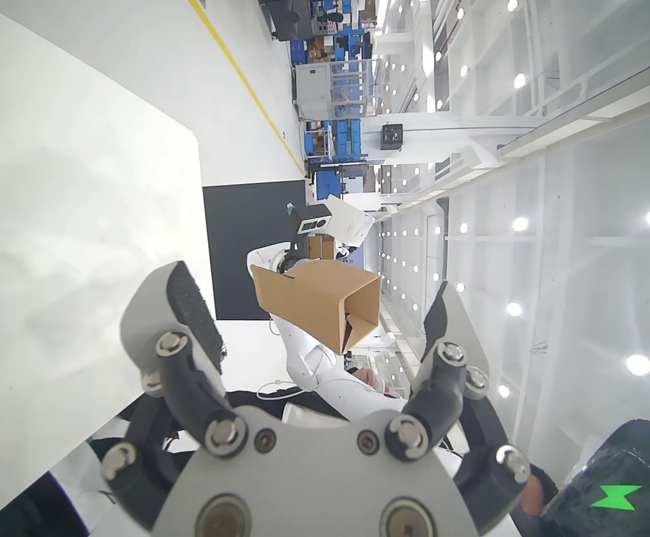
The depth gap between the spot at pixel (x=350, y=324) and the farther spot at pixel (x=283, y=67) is 4.03 m.
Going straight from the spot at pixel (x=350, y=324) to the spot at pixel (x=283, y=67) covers 5.62 m.
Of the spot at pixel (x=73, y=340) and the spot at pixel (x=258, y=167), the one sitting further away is the spot at pixel (x=258, y=167).
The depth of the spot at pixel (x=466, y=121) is 4.40 m.
